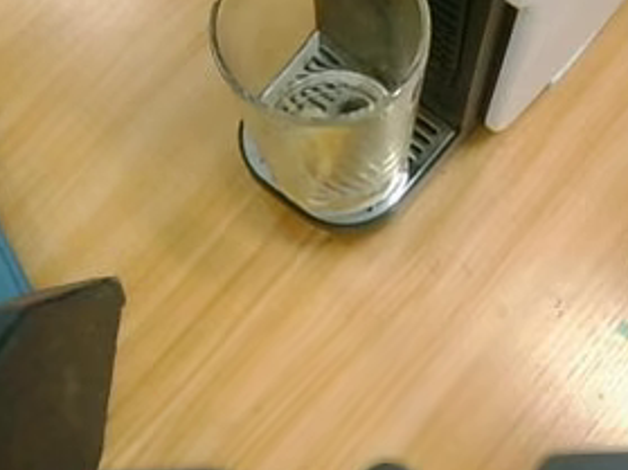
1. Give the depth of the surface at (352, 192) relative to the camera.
Approximately 28.1 centimeters
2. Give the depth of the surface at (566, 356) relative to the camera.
Approximately 29.1 centimeters
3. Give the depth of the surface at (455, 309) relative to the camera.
Approximately 30.3 centimeters
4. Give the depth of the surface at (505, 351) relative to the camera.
Approximately 29.4 centimeters
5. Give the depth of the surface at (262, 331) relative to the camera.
Approximately 30.7 centimeters
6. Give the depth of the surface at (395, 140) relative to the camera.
Approximately 25.7 centimeters
